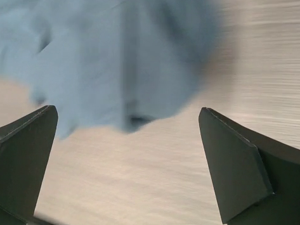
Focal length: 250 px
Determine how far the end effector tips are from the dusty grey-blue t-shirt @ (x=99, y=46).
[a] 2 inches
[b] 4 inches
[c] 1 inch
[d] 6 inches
[d] 6 inches

